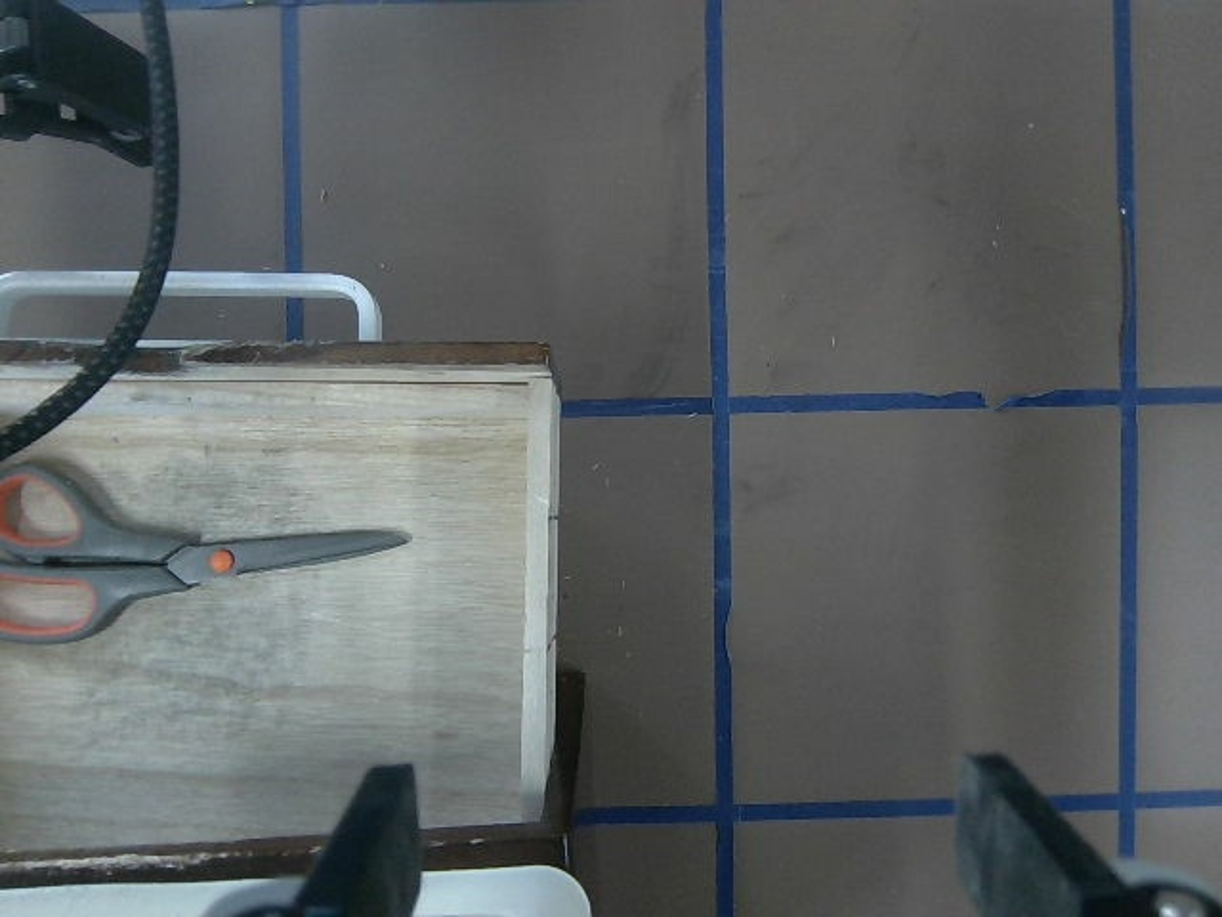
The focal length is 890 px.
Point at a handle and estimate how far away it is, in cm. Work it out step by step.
Position in the image: (48, 606)
Edge pixels: (93, 634), (94, 569)
Span in pixels = √((94 − 93)² + (634 − 569)²) = 65 px
True span ≈ 2.8 cm
Distance = focal length × true span / span in pixels = 890 × 2.8 / 65 = 38.3 cm
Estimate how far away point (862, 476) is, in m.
0.515
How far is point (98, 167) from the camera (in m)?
0.504
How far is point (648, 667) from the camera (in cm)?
51.6
